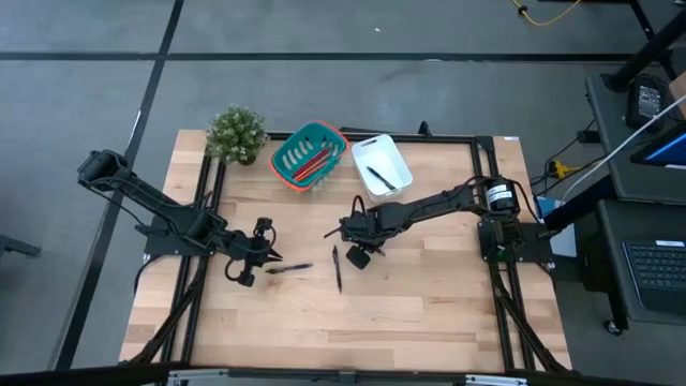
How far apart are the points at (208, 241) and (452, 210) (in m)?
0.549
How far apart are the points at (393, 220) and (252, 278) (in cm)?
38.5
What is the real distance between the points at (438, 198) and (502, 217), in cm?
13.2
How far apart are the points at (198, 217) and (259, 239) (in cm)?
15.0
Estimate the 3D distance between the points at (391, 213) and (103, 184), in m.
0.637
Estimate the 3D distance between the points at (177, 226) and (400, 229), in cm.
50.8
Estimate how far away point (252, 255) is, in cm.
83.2
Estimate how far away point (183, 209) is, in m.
0.781
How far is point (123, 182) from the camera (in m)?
0.727
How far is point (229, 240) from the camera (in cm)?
76.2
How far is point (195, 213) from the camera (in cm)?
78.9
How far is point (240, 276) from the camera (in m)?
0.879
